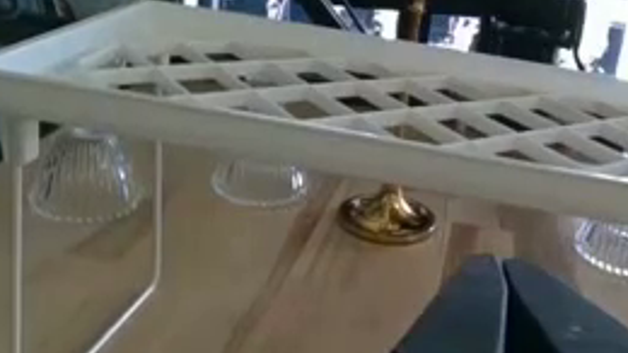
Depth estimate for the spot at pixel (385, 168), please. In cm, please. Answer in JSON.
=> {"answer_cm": 25.4}
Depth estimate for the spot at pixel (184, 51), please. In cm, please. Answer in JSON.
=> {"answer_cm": 36.0}
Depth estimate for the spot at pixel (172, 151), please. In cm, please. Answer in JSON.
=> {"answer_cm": 60.3}
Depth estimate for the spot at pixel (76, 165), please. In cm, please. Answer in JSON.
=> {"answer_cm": 55.9}
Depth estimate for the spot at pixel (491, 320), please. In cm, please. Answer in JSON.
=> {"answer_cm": 8.1}
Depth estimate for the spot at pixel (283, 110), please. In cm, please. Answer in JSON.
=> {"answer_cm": 30.3}
